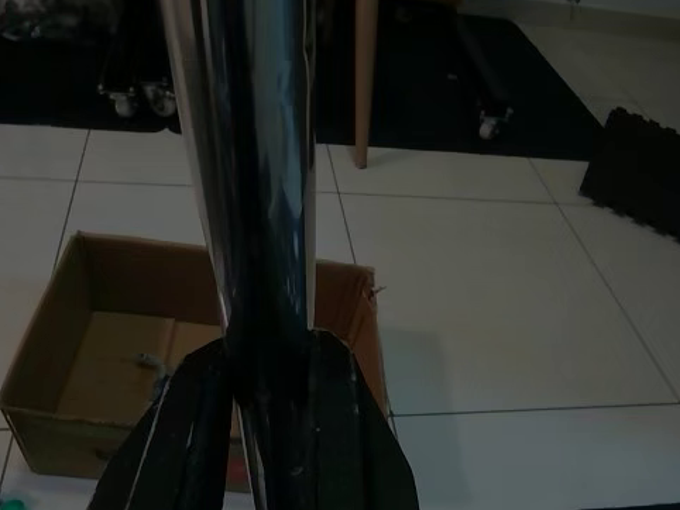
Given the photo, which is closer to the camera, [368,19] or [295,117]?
[295,117]

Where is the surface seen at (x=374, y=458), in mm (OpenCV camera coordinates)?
(4, 26, 71)

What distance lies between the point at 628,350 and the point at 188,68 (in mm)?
1289

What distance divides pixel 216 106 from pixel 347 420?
0.145ft

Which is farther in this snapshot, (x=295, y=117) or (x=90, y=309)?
(x=90, y=309)

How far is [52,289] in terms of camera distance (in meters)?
0.776

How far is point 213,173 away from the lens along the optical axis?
77mm

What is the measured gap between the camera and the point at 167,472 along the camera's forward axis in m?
0.068

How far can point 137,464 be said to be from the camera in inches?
2.73

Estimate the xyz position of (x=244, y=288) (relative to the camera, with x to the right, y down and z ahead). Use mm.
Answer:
(-14, 5, 84)

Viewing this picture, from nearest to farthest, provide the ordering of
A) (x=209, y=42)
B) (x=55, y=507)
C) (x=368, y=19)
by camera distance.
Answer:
(x=209, y=42), (x=55, y=507), (x=368, y=19)

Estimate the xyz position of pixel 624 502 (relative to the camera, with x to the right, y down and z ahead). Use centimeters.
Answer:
(47.7, 41.6, 93.8)

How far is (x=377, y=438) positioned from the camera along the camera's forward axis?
74 mm

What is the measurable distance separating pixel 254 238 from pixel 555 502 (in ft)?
3.263

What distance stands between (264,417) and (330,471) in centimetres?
2.7

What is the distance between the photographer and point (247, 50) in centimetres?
6.9

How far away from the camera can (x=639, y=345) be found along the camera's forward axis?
1196mm

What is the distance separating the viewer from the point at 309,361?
8.9 centimetres

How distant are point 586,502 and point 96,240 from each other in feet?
2.935

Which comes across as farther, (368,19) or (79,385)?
(368,19)

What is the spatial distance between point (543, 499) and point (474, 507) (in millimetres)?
125

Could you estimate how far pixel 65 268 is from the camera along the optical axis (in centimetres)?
81.4

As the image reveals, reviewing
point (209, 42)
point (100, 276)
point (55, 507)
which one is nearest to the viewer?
point (209, 42)
